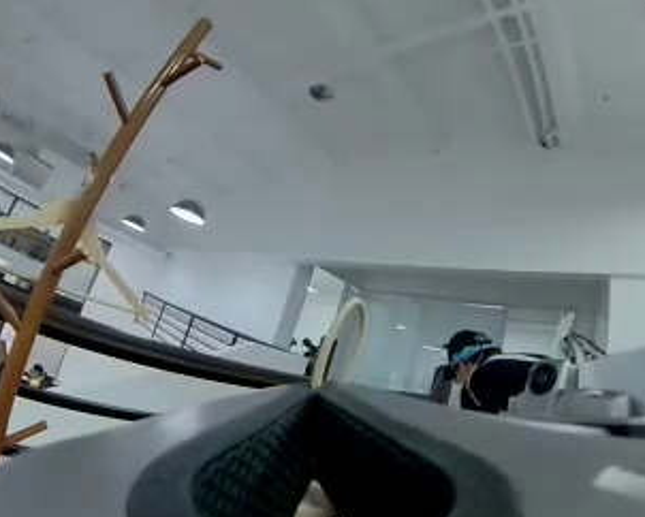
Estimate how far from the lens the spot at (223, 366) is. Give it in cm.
108
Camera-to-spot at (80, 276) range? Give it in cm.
596
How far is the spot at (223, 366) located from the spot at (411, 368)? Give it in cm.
389
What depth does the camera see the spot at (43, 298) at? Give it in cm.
42
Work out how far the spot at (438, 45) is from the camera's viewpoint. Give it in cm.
226
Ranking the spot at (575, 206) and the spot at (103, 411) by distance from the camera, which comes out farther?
spot at (575, 206)
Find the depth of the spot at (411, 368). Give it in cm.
442
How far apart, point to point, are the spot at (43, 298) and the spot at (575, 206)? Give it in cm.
335
